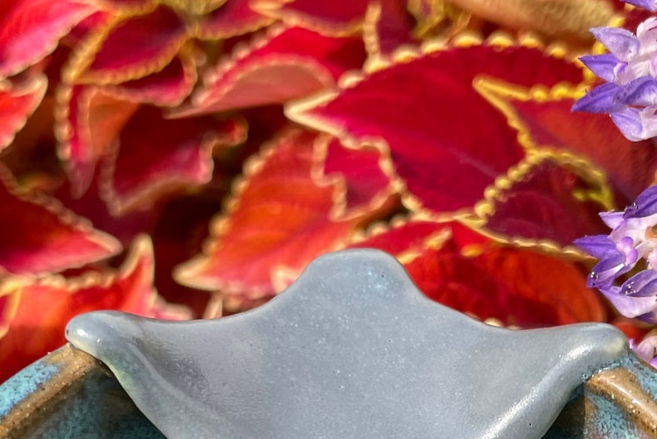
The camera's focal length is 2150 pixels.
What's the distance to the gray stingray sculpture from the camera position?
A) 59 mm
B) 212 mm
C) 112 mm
B
